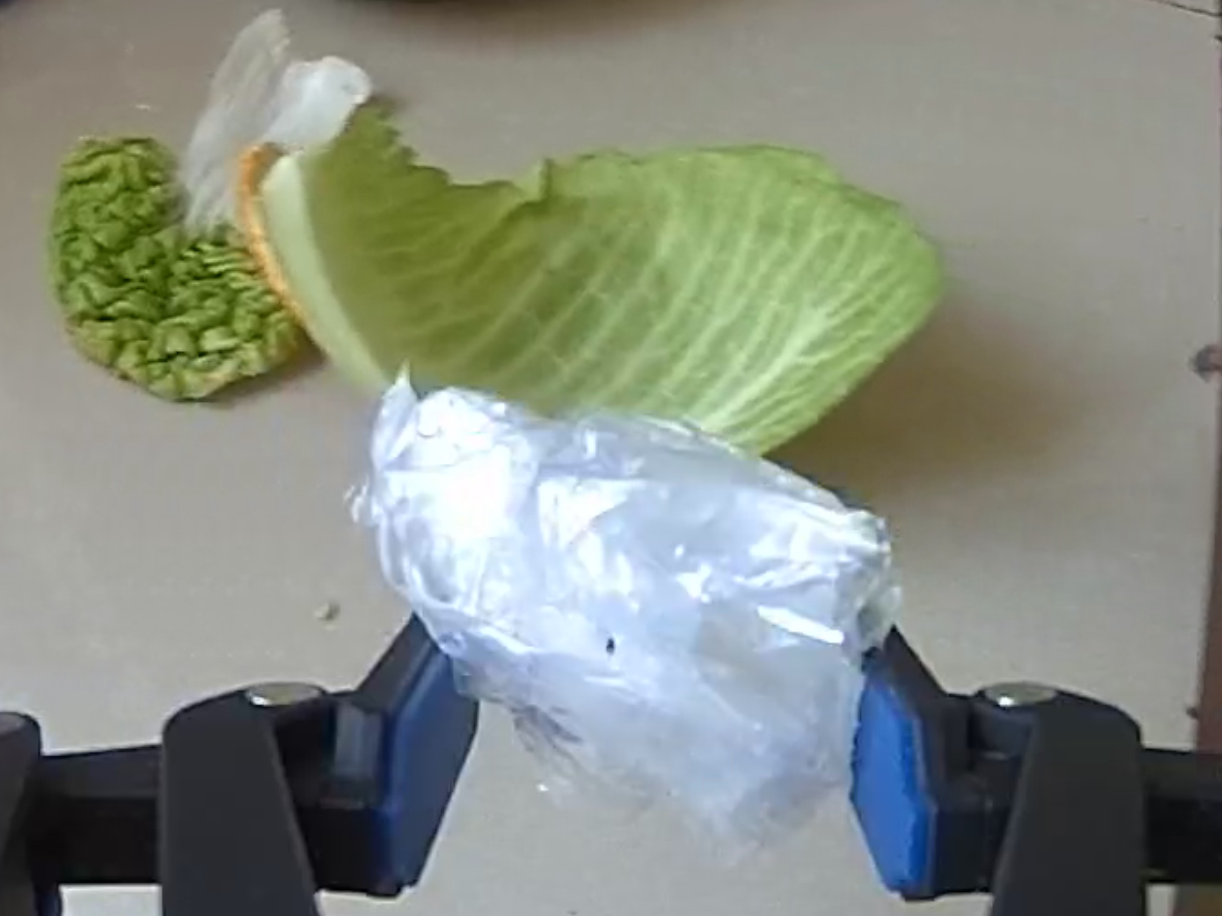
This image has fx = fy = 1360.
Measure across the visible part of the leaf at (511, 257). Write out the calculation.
True span ≈ 14.1 cm
Edge pixels: (250, 214), (919, 325)
Apparent span = √((919 - 250)² + (325 - 214)²) = 678 px
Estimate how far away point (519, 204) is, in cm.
32.9
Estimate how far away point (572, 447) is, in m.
0.146
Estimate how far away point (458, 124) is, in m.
0.396
